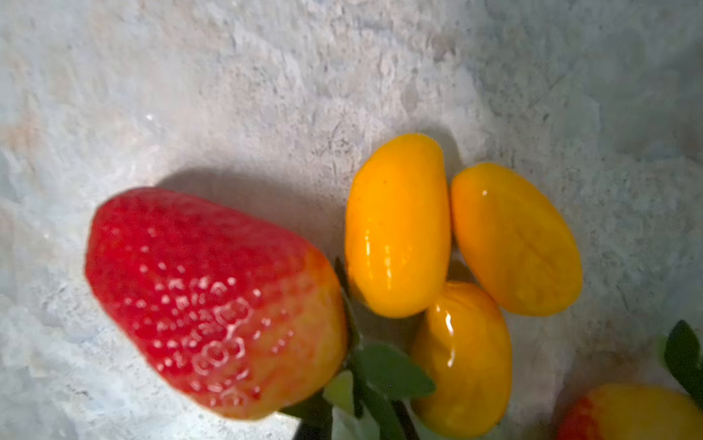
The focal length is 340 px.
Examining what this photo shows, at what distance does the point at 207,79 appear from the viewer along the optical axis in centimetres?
8.0

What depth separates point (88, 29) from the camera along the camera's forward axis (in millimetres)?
77

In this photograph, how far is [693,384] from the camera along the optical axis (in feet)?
0.284

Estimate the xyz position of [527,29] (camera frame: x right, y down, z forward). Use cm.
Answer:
(4.2, -4.3, 8.1)

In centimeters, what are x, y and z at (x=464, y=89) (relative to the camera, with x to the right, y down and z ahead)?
(2.8, -3.0, 8.3)

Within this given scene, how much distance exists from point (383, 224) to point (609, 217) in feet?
0.224

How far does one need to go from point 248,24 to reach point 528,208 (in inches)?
2.87

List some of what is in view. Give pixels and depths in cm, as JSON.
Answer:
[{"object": "worktop", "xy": [118, 45], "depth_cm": 7.8}, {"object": "strawberry", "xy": [216, 302], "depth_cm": 6.4}]

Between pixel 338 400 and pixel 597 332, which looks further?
pixel 597 332

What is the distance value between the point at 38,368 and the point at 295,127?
9.7 cm

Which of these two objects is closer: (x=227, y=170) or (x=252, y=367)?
(x=252, y=367)

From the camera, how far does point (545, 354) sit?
0.341ft

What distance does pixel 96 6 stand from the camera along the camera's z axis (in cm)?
7.6

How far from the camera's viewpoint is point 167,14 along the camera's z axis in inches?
3.02

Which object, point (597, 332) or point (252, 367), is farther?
point (597, 332)

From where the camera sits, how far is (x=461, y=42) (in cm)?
8.1

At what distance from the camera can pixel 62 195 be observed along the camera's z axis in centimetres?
8.6

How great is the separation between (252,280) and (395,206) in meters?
0.031
